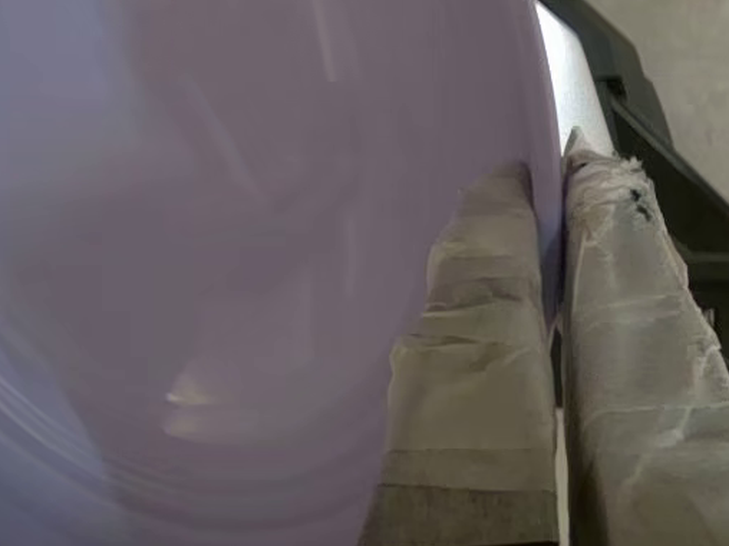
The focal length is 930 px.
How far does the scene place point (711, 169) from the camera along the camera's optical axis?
0.671 m

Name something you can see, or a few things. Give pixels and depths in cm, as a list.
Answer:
- pale lilac plate (40, 172): 20.9 cm

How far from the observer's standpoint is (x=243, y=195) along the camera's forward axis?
0.634 ft

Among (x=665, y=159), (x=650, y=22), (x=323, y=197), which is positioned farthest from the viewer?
(x=650, y=22)

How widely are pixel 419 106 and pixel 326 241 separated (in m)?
0.038

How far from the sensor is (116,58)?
0.194 m

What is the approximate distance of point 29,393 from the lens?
0.216 m

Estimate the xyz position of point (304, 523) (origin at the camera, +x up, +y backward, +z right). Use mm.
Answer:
(-50, -189, -11)

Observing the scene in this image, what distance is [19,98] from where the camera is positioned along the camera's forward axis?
8.03 inches

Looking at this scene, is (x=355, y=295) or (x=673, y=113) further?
(x=673, y=113)

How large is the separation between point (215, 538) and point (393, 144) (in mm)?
91

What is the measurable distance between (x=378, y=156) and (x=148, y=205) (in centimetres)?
5.9

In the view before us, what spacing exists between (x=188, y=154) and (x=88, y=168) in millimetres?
25

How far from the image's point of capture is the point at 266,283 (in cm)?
19.7

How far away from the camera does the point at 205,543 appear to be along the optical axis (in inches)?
7.80

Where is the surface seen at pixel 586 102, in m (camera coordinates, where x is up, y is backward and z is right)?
(0.087, -0.463, 0.114)

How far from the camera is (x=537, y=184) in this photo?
0.128 m
